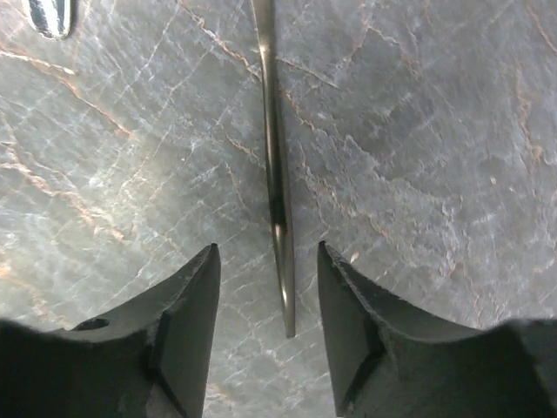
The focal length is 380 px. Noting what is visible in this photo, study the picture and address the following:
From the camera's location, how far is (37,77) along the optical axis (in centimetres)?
12.9

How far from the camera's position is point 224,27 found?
132 millimetres

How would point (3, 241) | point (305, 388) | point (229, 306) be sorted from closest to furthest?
point (3, 241)
point (229, 306)
point (305, 388)

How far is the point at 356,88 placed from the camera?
0.489 ft

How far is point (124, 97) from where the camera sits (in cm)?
13.7

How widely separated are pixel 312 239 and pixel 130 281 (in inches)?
3.37

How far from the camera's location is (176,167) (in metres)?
0.151

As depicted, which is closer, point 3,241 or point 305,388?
point 3,241

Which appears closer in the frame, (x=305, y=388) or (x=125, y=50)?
(x=125, y=50)

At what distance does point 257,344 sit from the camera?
0.646ft

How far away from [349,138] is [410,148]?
0.029 meters

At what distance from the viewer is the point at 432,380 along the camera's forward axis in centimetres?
5.2

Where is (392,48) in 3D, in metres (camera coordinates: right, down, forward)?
(0.044, -0.062, 0.145)

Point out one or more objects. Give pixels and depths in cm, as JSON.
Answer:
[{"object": "knife", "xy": [278, 192], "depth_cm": 16.1}]

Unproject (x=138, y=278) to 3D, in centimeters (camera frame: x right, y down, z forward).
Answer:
(-6.3, 3.1, 16.9)

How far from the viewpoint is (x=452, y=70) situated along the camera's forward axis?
0.499ft

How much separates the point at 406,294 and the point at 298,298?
0.058m

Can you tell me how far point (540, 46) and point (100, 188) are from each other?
0.614 ft
